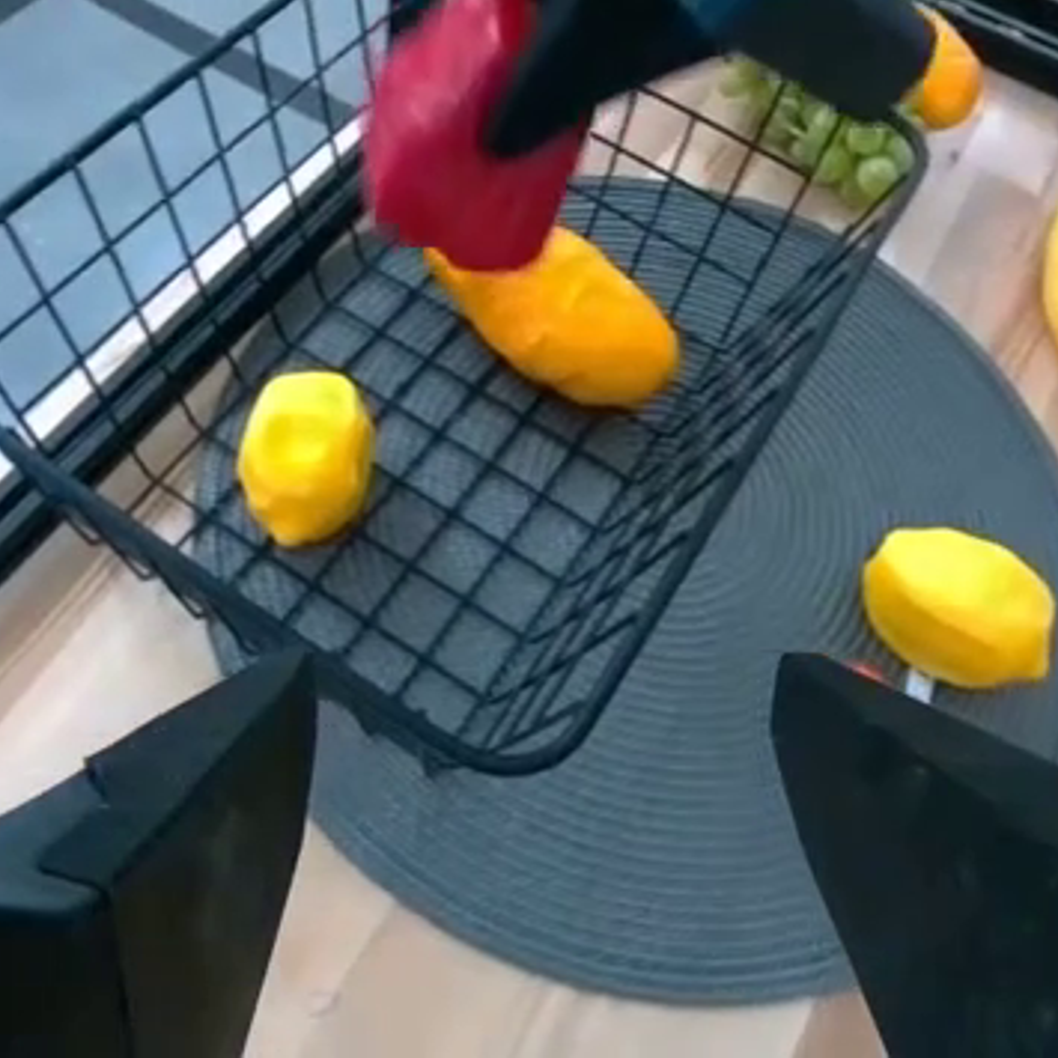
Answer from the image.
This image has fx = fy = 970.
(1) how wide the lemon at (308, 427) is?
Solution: Around 1.8 inches
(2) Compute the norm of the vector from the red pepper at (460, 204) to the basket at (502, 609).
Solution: Around 6.4 inches
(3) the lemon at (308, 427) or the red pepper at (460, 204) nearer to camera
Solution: The red pepper
